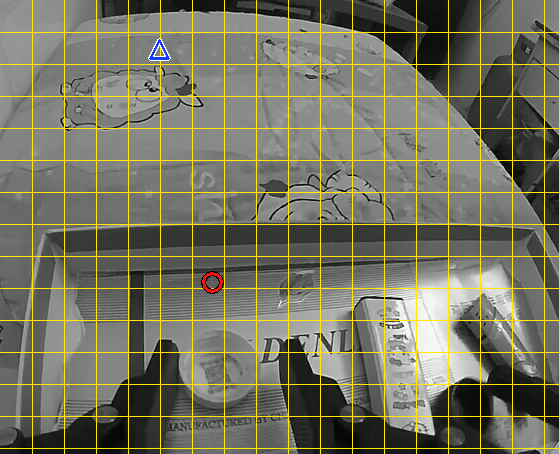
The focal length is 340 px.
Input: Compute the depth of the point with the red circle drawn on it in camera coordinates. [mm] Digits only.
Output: 152
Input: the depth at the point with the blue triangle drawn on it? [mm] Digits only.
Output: 318
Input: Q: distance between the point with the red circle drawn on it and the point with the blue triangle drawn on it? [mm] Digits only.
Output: 292
